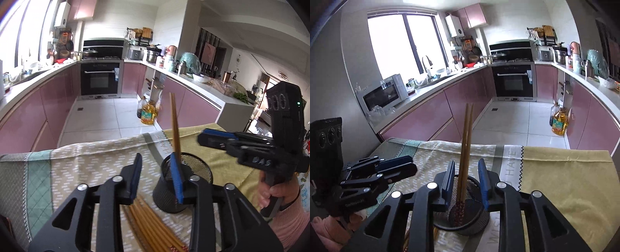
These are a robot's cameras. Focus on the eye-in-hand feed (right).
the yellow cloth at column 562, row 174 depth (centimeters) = 20
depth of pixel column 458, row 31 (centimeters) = 178
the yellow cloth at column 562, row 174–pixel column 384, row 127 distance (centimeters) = 88
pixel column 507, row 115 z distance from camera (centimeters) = 185
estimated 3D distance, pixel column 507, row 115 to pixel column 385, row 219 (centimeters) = 199
